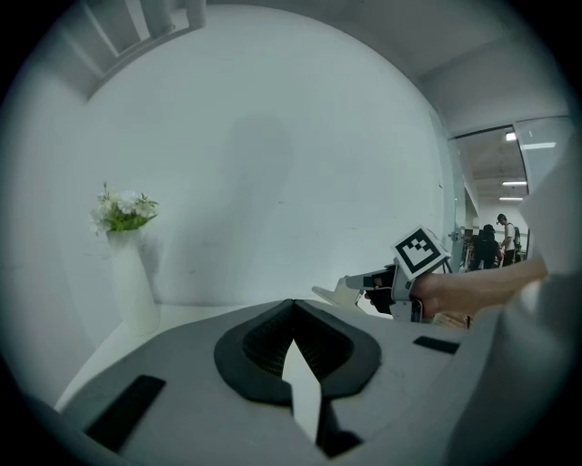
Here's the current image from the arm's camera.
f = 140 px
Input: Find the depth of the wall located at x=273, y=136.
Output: around 376 mm
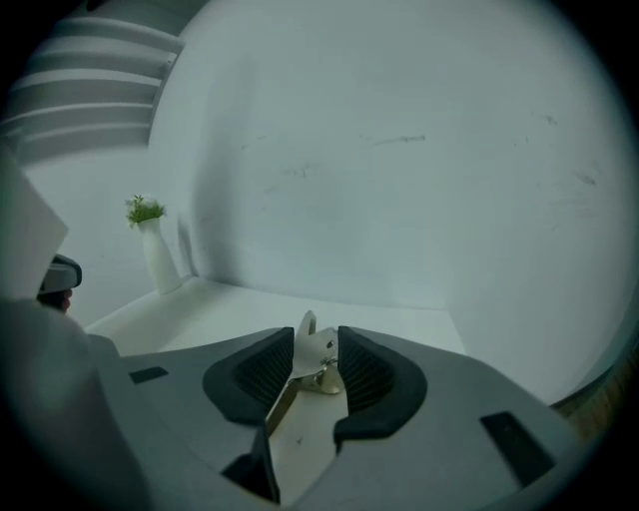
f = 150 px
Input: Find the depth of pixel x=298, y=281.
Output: around 282 mm
